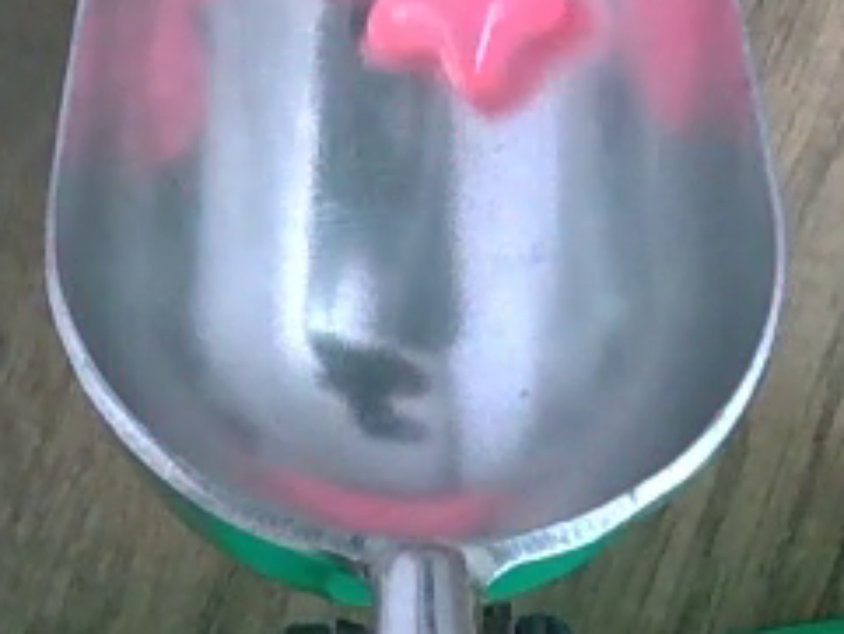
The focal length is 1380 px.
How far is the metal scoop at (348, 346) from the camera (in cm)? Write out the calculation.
True size ~ 5.2 cm
Endpoints: (68, 346), (768, 346)
Size in the image = 768 - 68 = 700 px
Depth = focal length * true size / size in the image = 1380 * 5.2 / 700 = 10.3 cm
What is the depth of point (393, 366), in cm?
10.2
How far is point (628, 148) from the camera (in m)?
0.114
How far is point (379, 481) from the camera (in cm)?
9.6
